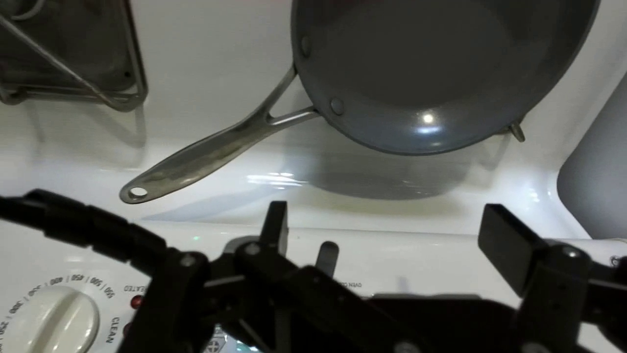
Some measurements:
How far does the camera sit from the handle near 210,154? 27.3 cm
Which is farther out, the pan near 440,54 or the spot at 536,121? the spot at 536,121
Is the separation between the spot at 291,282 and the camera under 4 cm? no
